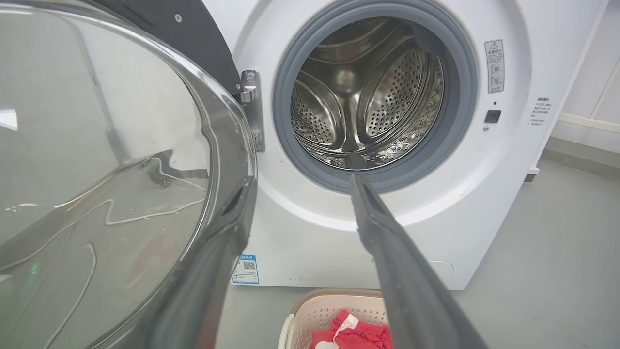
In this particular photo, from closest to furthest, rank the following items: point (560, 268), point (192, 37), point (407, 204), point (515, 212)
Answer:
point (192, 37) → point (407, 204) → point (560, 268) → point (515, 212)

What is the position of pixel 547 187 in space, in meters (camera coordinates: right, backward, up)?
(1.135, -1.070, -0.089)

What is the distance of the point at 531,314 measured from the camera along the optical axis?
0.57 m

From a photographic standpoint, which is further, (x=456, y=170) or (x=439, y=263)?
(x=439, y=263)

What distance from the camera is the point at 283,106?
0.41m

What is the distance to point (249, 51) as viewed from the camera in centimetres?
36.8

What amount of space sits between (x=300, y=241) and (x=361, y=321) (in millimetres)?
210

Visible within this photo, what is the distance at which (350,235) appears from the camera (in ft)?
1.68

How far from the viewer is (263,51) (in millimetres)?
368

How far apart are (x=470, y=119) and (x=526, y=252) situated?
66.1cm

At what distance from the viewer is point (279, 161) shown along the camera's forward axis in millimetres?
455

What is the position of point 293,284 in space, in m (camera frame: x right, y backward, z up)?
(-0.037, -0.607, -0.299)

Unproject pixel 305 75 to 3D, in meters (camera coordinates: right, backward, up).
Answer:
(-0.008, -0.734, 0.287)

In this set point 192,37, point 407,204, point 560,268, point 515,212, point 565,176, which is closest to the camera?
point 192,37

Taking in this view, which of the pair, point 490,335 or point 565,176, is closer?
point 490,335

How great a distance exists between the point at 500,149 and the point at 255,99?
44.2 centimetres

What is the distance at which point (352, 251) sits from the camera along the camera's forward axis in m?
0.54

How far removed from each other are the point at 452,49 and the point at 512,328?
2.169ft

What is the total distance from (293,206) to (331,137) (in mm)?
398

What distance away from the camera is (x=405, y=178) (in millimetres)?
467

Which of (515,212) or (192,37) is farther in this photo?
(515,212)

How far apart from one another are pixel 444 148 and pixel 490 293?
492 mm

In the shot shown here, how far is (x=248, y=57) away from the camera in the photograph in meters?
0.37
